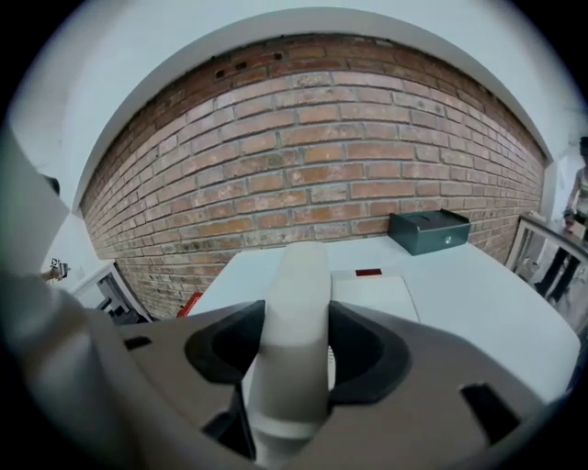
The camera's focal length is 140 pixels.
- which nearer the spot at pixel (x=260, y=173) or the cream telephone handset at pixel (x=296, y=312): cream telephone handset at pixel (x=296, y=312)
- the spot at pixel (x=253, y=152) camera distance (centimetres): 37.4
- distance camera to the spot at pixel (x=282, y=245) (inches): 19.1
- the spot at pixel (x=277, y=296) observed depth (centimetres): 9.9
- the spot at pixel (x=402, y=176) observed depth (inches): 14.4
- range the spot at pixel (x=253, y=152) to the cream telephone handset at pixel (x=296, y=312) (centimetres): 43.4
